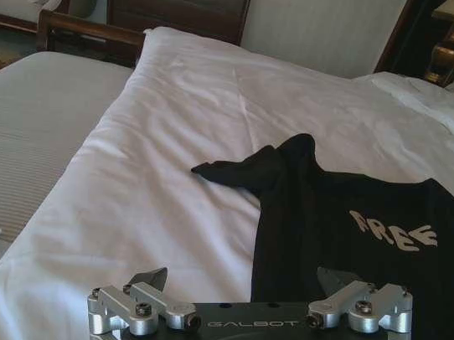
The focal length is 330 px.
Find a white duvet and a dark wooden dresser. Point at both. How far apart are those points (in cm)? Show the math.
White duvet: at (127, 211), depth: about 40.2 cm
Dark wooden dresser: at (208, 14), depth: about 274.5 cm
Offset across the image: about 156.4 cm
Depth offset = 274.5 - 40.2 = 234.3 cm
Total distance = sqrt(offset across the image^2 + depth offset^2) = sqrt(156.4^2 + 234.3^2) = 281.7 cm
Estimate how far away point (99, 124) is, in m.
0.61
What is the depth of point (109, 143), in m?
0.53
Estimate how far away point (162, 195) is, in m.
0.45
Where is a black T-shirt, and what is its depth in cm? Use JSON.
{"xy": [409, 235], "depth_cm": 51.3}
